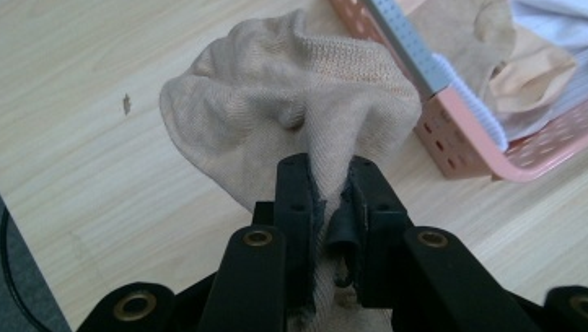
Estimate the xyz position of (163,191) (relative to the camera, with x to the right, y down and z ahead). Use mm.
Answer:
(-97, 19, 263)

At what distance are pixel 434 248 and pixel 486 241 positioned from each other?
22.9cm

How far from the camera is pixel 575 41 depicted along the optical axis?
0.262 m

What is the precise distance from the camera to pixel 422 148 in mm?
273

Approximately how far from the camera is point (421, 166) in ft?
0.888

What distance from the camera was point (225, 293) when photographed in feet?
0.188

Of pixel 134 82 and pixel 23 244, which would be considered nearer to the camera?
pixel 134 82

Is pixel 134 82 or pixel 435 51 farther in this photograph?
pixel 134 82

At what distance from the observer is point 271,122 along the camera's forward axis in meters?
0.125

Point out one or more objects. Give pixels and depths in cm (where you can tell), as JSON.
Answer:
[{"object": "sock", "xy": [274, 109], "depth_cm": 12.0}, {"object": "basket", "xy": [510, 161]}]

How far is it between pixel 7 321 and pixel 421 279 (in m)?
1.124

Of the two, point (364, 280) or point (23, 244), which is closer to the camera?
point (364, 280)

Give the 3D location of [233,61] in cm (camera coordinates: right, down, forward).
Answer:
(-2.2, -3.8, 12.8)

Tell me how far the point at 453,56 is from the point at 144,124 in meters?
0.230

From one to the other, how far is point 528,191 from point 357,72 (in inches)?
9.10

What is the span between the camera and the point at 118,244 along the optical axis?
0.256m

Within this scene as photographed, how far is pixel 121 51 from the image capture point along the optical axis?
0.278m

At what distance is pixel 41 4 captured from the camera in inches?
11.09
